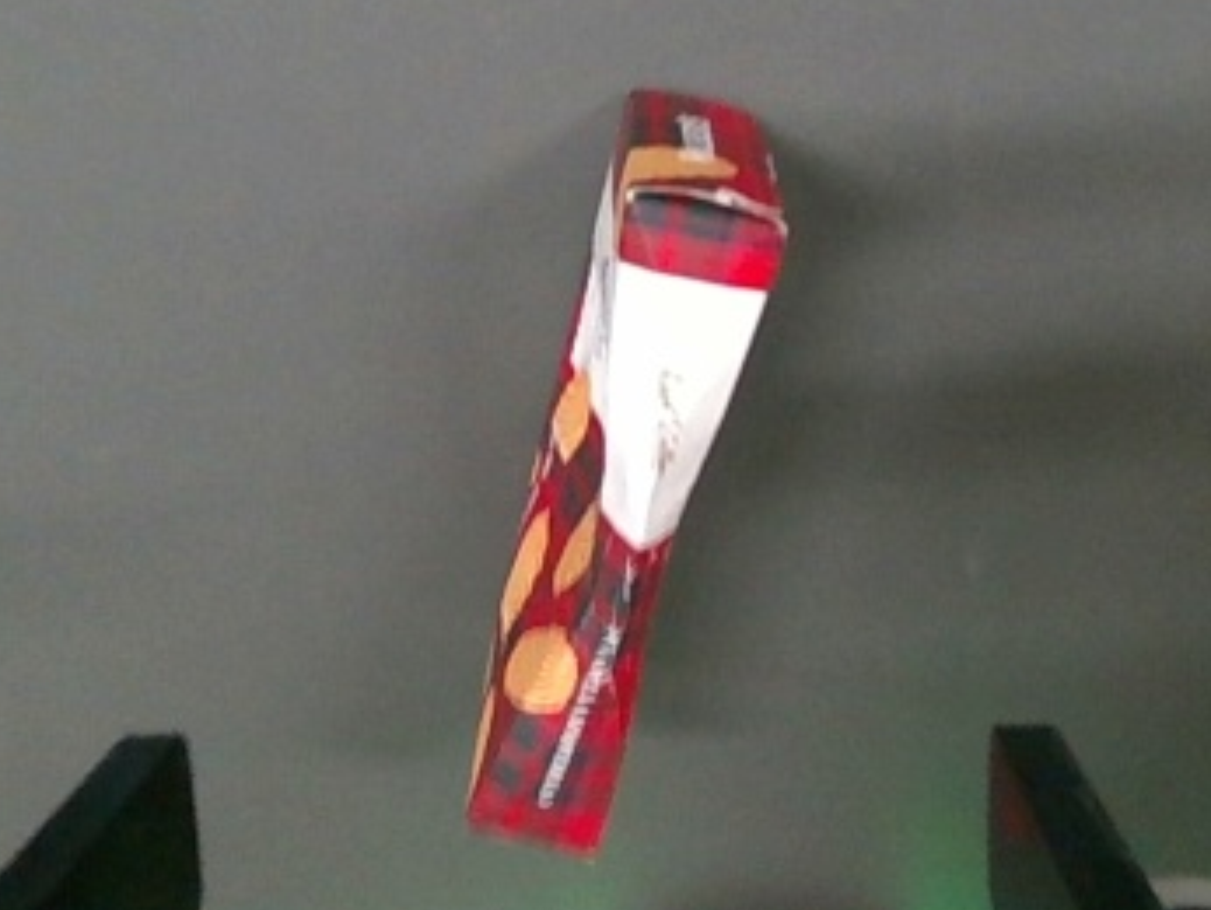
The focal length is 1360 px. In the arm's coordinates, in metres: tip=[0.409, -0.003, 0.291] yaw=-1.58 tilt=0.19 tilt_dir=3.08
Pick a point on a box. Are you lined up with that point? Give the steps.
Box: at (621, 502)
Going straight down, the gripper lands at: (632, 279)
Offset right in the picture: about -0.004 m
Offset up in the picture: about -0.059 m
Picture right, in the arm's axes = (cos(yaw), sin(yaw)) = (cos(-1.58), sin(-1.58)) = (-0.009, -1.000)
Picture up, in the arm's axes = (-sin(yaw), cos(yaw)) = (1.000, -0.009)
Move = offset right * picture right + offset up * picture up = -0.004 * (-0.009, -1.000) + (-0.059) * (1.000, -0.009) = (-0.059, 0.005) m
Target = tip + move = (0.409, -0.003) + (-0.059, 0.005) = (0.350, 0.002) m
Distance to move = sqrt((-0.059)^2 + 0.005^2) = 0.059 m
Lined up (within 0.02 m)? 0.059 >= 0.02, so no
